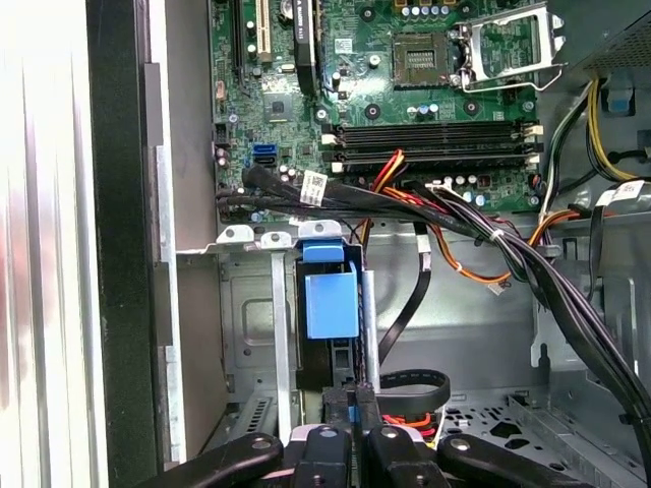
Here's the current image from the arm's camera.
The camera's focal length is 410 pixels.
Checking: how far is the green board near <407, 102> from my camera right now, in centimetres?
30.4

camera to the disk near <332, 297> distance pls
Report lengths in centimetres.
16.3

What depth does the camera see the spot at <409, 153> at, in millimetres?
294

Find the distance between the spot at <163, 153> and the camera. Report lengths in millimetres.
153

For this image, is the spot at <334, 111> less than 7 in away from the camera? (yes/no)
no

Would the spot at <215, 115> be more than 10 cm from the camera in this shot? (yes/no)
yes

